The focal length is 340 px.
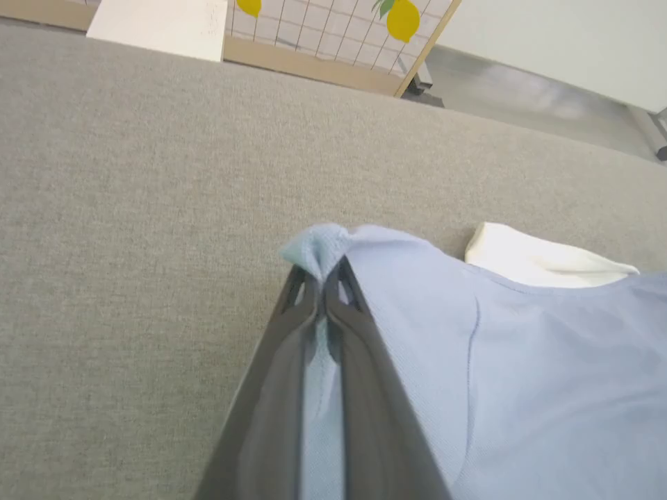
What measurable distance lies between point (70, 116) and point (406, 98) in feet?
3.029

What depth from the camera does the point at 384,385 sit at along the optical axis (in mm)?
65

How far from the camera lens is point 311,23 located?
2.390 ft

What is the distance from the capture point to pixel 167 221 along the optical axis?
0.686 feet

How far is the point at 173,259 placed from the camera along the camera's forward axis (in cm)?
20.1

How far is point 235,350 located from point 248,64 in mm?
817

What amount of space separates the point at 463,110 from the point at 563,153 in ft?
2.319

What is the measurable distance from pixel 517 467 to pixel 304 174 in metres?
0.236

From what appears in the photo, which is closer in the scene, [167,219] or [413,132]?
[167,219]

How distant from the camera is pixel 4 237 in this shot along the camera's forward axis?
0.173 m

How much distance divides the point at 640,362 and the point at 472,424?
0.565 ft

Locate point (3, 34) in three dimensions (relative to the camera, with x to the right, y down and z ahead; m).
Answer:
(-0.269, -0.176, 0.236)

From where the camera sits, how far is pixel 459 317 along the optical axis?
0.235 m

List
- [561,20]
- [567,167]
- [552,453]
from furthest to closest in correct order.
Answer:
1. [561,20]
2. [567,167]
3. [552,453]

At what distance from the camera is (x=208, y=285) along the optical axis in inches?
7.97

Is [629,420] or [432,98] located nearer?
[629,420]

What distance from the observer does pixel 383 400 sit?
62 mm

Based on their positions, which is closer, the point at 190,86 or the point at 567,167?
the point at 190,86

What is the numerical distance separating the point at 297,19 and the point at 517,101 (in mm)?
852

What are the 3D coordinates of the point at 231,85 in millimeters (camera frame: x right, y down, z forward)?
(-89, -145, 283)

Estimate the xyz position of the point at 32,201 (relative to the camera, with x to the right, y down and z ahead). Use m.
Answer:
(-0.182, -0.029, 0.186)

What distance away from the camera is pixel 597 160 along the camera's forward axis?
0.452 m

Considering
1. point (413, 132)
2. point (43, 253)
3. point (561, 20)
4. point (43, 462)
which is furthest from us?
point (561, 20)
